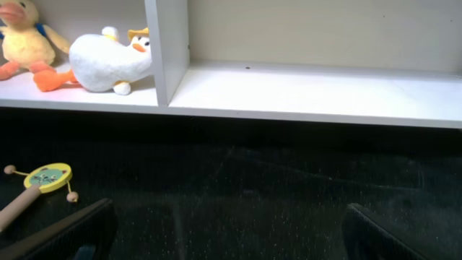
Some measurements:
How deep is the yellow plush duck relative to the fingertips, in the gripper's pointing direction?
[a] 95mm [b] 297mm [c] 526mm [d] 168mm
[b]
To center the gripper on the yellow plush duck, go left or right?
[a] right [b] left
[b]
